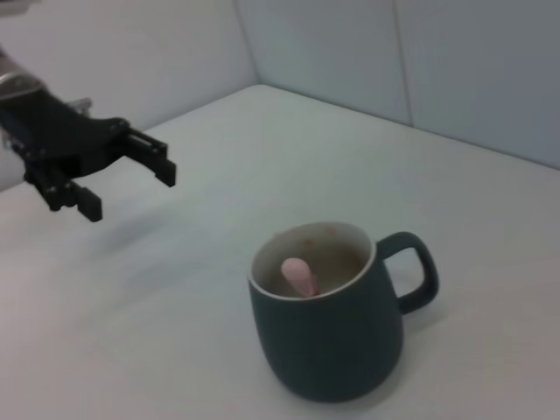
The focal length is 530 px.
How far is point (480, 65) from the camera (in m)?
0.51
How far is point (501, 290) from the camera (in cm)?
39.3
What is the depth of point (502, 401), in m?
0.32
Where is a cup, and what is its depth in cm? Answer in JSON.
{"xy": [337, 306], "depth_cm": 31.6}
